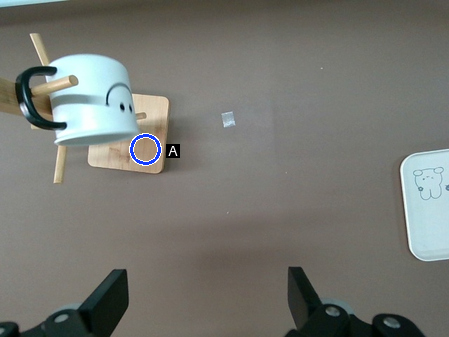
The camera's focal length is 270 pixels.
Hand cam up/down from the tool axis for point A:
Up.
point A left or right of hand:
Left.
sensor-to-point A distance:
56.5cm.
